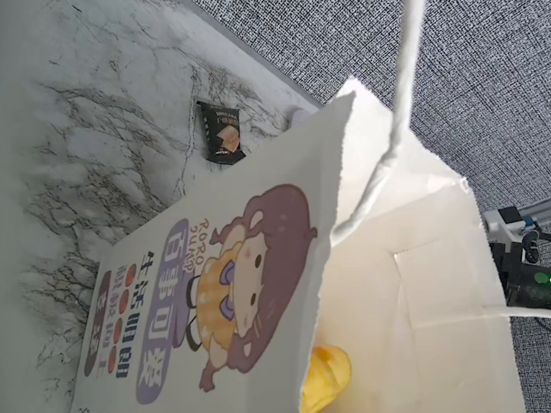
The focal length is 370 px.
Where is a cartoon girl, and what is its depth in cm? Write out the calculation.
Position in the image: (244, 286)
Endpoints: (202, 373), (289, 184)
Size in pixels = √((289 - 202)² + (373 - 184)²) = 208 px
Physical size ≈ 6.4 cm
Distance from the camera = focal length · physical size / size in pixels = 370 · 6.4 / 208 = 11.4 cm
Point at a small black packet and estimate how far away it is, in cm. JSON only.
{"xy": [221, 119], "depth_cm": 44.0}
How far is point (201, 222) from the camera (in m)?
0.15
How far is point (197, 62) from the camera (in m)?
0.47
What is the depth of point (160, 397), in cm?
14.4
